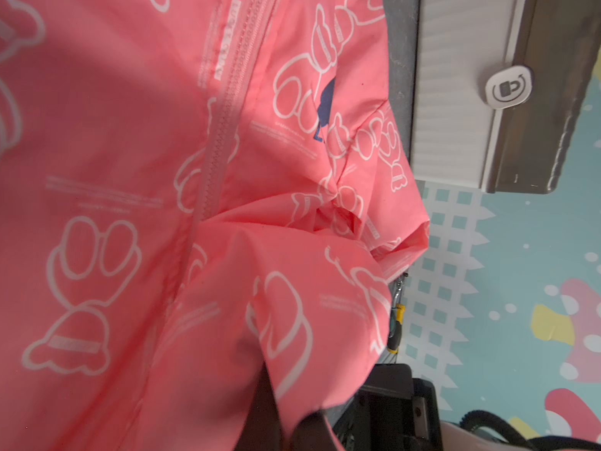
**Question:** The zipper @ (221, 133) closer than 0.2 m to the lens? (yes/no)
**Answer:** yes

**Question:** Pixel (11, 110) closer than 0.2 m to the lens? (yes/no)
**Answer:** yes

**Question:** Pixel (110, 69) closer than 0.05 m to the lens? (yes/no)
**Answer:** no

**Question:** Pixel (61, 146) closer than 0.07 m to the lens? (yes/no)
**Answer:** no

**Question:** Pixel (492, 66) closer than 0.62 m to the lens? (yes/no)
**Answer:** yes

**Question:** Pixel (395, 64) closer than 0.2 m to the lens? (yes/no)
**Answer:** no

